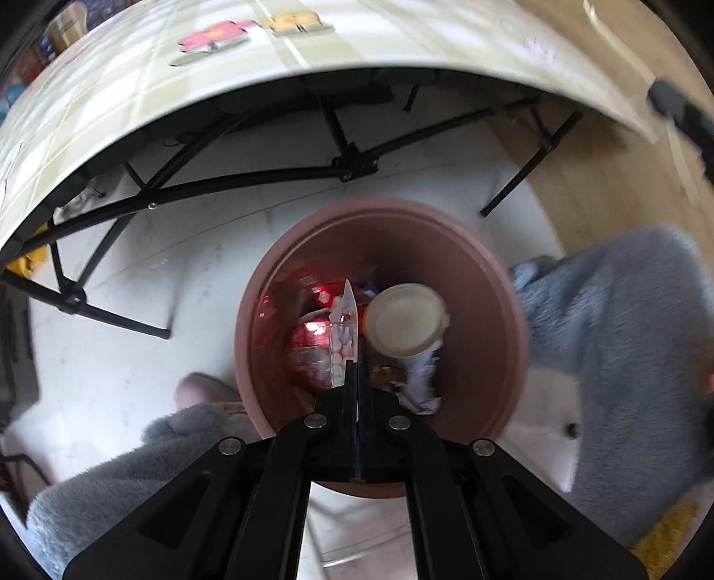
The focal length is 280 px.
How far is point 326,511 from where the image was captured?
0.457 m

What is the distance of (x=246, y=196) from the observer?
0.584 metres

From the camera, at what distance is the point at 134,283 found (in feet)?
1.642

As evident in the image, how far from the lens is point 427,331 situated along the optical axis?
298mm

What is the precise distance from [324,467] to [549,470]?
34.56 inches

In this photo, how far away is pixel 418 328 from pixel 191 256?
1.682 ft

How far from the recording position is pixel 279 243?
212 mm

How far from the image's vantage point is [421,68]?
8.2cm

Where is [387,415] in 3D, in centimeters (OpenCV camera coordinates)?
(1.1, 4.0, 8.5)

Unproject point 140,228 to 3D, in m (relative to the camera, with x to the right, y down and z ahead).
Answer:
(-0.549, -0.175, 0.529)

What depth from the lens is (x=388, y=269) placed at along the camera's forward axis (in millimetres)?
365

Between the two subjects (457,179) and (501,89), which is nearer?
(501,89)

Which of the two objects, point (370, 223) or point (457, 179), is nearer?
point (370, 223)

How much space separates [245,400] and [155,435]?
180mm

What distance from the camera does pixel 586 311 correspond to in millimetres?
225

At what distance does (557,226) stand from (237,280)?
91.3cm

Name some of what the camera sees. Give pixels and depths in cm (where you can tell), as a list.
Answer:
- red wrapper (308, 339): 33.5 cm
- brown trash bin (496, 286): 24.7 cm
- thin clear candy wrapper (344, 335)
- paper cup (404, 321): 30.9 cm

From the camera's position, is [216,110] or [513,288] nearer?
[216,110]
